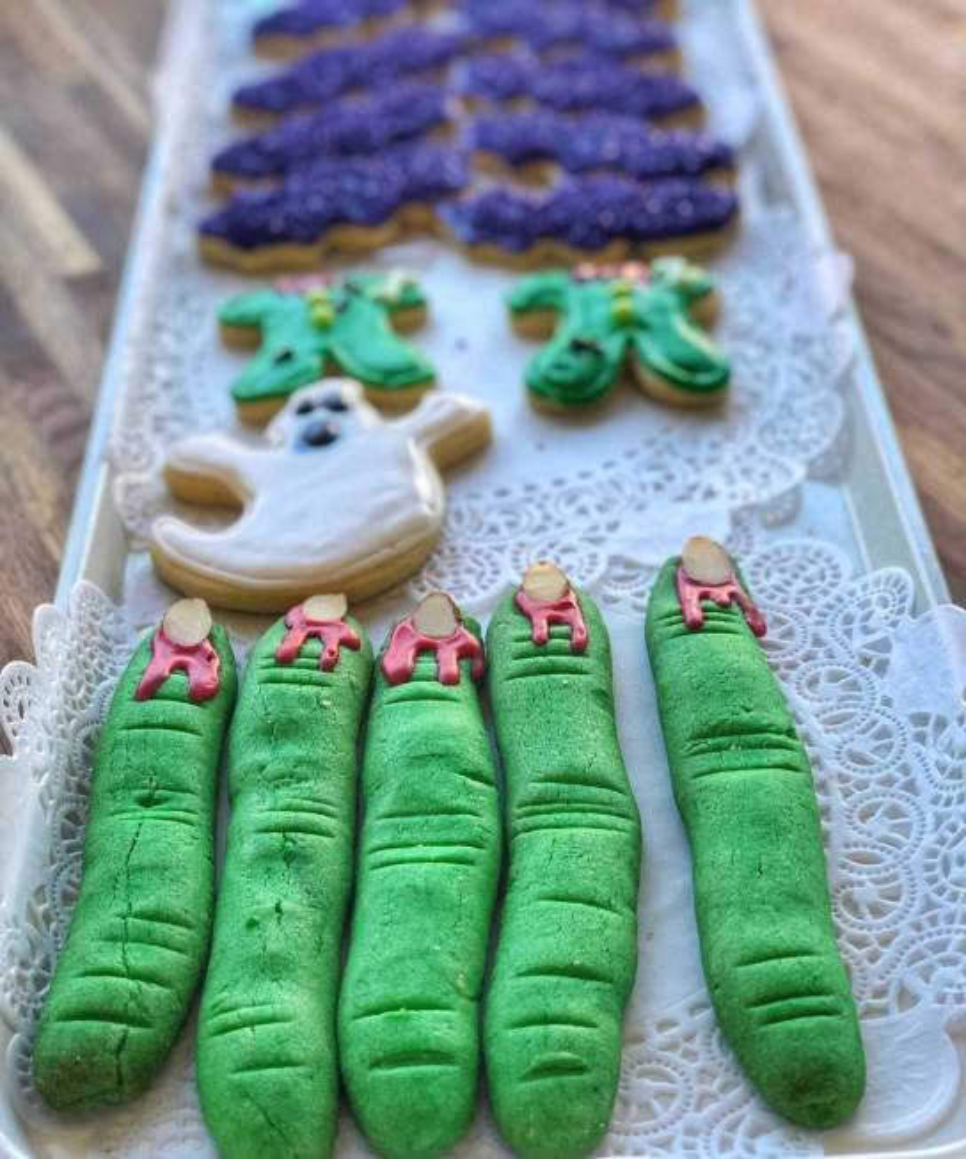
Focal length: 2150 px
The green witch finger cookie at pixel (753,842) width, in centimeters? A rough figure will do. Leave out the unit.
3

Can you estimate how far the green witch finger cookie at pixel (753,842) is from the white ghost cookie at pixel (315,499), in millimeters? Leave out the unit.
152

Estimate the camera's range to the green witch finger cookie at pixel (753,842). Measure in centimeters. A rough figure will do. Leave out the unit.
47

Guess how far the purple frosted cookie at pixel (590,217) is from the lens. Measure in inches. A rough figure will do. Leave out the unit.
26

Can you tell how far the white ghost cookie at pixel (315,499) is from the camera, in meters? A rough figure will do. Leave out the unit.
0.55

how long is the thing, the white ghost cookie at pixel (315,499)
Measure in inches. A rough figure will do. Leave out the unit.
4

